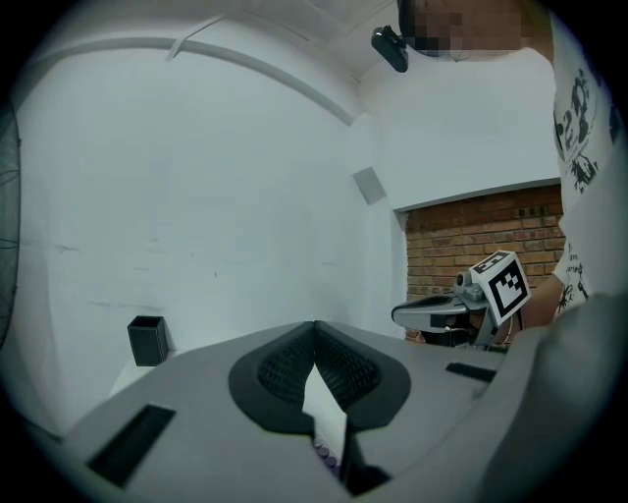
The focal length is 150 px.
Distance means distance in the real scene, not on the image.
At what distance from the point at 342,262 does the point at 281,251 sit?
0.391 meters

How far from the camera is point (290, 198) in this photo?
26.66 inches

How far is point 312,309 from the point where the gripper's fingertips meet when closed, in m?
0.648

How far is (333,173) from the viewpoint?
0.863m

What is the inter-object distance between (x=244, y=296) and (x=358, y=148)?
1.205 metres

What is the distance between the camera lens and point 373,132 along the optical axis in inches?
37.12

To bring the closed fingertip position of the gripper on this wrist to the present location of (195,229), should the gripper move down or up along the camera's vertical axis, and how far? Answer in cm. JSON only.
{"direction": "up", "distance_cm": 13.0}

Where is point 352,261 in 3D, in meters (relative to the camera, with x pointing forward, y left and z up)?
(0.915, -0.237, -0.067)

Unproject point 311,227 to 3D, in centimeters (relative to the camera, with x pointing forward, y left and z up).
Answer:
(74.0, 1.8, 12.0)

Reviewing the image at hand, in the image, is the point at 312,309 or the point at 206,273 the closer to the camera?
the point at 206,273

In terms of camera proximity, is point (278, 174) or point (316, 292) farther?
point (316, 292)

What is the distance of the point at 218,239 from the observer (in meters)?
0.483

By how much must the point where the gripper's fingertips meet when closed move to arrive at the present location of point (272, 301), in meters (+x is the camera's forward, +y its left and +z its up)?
(0.484, 0.189, -0.158)

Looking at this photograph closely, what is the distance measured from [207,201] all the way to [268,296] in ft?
1.441

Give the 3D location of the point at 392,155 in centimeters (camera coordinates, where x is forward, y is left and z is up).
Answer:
(93.0, -58.8, 72.3)

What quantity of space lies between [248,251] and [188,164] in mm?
418

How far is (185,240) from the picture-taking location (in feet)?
1.359

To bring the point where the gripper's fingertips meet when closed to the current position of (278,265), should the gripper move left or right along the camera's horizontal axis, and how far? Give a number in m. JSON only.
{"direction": "left", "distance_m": 0.167}

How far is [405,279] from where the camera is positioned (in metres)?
1.010

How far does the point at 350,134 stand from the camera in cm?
101.1

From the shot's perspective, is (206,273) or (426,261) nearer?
(206,273)

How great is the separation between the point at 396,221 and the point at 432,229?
0.865ft

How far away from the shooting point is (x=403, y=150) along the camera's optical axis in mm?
862

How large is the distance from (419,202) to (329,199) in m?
0.587

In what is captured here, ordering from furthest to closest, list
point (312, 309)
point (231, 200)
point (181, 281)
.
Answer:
point (312, 309) > point (231, 200) > point (181, 281)

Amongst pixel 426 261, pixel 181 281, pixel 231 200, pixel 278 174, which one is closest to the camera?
pixel 181 281

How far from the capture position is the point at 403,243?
3.353 feet
